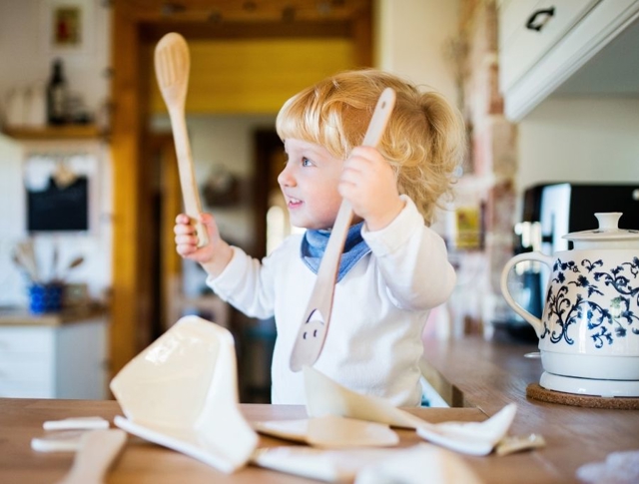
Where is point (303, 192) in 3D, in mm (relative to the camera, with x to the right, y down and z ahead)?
(-23, -70, 954)

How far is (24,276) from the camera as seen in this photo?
3.00 metres

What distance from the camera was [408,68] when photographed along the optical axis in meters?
2.21

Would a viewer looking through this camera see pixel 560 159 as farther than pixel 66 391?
No

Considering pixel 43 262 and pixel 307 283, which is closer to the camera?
pixel 307 283

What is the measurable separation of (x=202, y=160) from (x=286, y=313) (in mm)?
4806

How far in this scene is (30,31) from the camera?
10.1ft

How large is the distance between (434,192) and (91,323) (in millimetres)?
2232

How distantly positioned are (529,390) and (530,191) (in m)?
0.80

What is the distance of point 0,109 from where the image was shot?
304 cm

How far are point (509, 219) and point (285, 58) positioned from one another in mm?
2136

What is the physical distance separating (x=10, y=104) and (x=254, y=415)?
8.99 feet

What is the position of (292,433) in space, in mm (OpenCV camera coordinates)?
(-22, 153, 540)

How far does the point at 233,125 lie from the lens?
565 cm

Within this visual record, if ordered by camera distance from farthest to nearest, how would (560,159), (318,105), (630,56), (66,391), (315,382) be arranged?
(66,391) > (560,159) > (630,56) > (318,105) > (315,382)

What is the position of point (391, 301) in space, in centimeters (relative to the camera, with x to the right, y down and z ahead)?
(10, 8, 93)

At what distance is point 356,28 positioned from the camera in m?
2.95

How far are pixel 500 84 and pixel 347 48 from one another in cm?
193

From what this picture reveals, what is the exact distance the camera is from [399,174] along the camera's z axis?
96 centimetres

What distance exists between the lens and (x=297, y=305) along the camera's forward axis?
1023mm

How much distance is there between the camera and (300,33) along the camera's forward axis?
10.6ft

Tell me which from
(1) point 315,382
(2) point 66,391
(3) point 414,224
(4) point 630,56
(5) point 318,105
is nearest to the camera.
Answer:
(1) point 315,382
